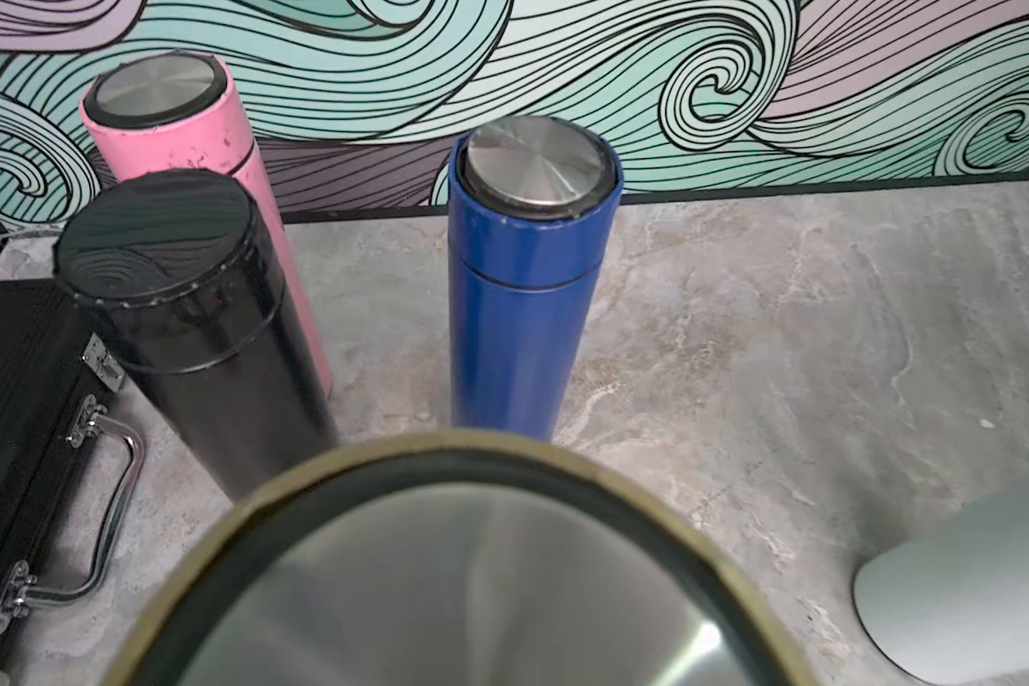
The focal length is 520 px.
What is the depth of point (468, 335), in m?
0.232
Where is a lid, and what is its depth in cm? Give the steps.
Position in the image: (158, 89)
Opposite edges: (85, 108), (224, 73)
Apparent size = sqrt((224 - 85)**2 + (108 - 73)**2) = 143 px
True size ~ 5.8 cm
Depth = focal length * true size / apparent size = 520 * 5.8 / 143 = 21.1 cm
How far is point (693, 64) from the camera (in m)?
0.474
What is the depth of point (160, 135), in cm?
21.0
